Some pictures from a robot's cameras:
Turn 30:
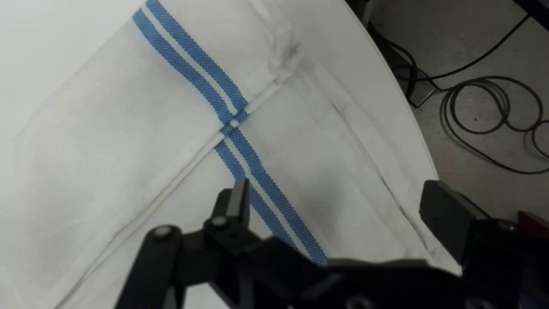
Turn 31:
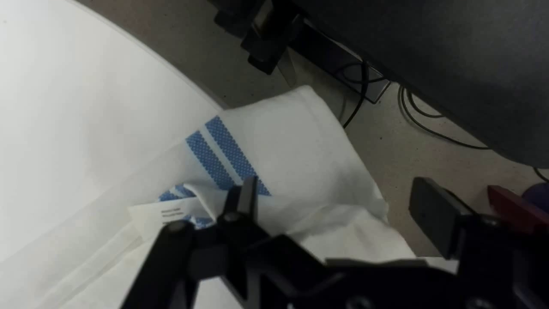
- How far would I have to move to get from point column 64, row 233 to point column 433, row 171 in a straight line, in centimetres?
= 96.7
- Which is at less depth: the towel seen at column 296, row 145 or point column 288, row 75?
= towel seen at column 296, row 145
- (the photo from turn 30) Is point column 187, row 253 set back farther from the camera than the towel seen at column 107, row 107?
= Nope
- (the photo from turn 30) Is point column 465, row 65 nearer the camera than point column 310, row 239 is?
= Nope
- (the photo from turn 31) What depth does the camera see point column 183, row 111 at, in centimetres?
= 19.9
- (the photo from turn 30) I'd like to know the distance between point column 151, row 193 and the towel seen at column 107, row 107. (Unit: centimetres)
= 7.7
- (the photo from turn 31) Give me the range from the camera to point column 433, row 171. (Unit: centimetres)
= 95.5
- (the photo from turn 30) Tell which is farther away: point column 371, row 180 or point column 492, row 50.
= point column 492, row 50
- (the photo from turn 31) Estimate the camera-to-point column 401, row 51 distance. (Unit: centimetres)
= 17.8
